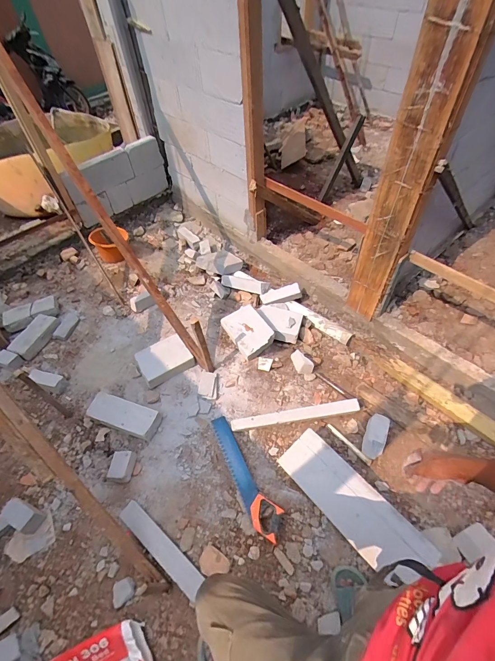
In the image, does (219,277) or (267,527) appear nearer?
(267,527)

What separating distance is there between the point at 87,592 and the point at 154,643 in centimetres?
29.9

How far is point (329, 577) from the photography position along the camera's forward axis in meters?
1.179

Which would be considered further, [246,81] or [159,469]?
[246,81]

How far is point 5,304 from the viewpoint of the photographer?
81.68 inches

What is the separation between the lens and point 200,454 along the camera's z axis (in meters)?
1.464

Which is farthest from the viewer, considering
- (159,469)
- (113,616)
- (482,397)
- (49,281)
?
(49,281)

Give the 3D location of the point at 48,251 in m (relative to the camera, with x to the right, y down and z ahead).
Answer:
(-1.417, -0.561, 2.368)

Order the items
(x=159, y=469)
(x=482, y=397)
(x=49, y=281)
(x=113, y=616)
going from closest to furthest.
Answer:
(x=113, y=616) → (x=159, y=469) → (x=482, y=397) → (x=49, y=281)

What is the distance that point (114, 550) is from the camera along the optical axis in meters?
1.254

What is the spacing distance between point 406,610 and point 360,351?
1.453 metres

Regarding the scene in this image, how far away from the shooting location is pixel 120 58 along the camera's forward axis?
217.9 centimetres

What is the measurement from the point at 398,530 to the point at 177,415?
996mm

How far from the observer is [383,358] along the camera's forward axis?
1725 millimetres

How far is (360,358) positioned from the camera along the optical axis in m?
1.817

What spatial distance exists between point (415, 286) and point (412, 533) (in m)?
1.363

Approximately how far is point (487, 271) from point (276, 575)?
200.4 cm

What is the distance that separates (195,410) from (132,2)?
2.241m

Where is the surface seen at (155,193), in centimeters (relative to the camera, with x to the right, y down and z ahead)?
(-74.5, -110.2, 268.2)

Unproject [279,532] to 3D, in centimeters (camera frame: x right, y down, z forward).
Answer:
(12.1, 76.5, 125.9)

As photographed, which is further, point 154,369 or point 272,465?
point 154,369

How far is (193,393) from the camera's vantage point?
1.644 metres

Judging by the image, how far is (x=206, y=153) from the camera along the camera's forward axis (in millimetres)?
2159
